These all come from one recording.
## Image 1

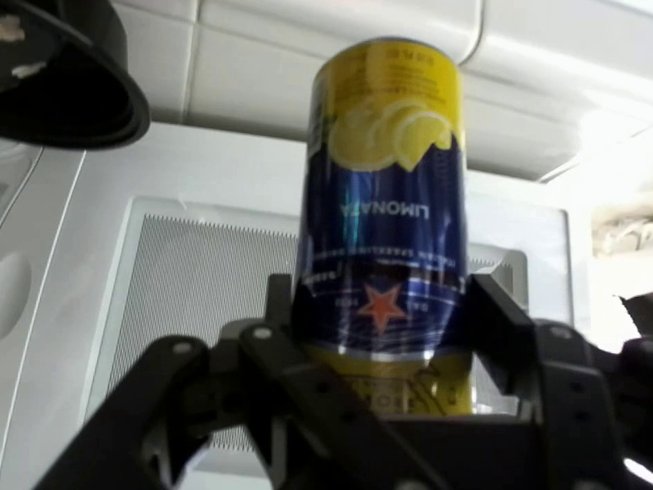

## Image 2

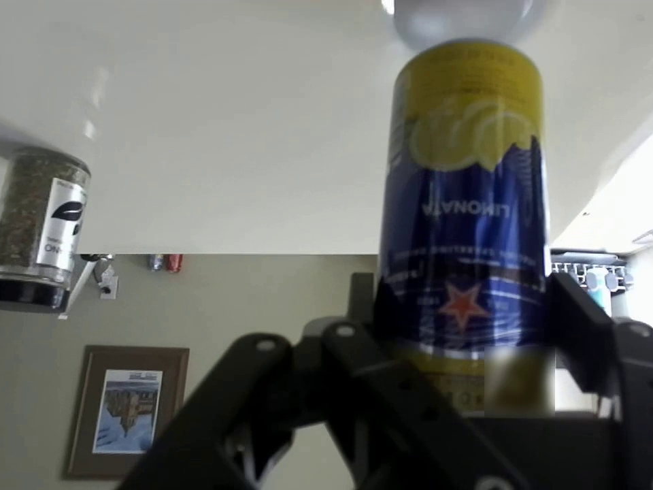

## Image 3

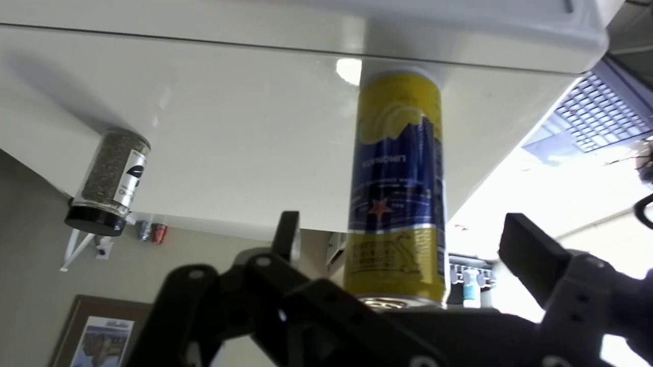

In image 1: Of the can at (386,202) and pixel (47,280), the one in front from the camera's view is the can at (386,202).
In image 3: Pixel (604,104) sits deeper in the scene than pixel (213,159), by 28.2 cm.
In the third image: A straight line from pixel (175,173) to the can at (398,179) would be 29.5 cm long.
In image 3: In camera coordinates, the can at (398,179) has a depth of 21.5 cm.
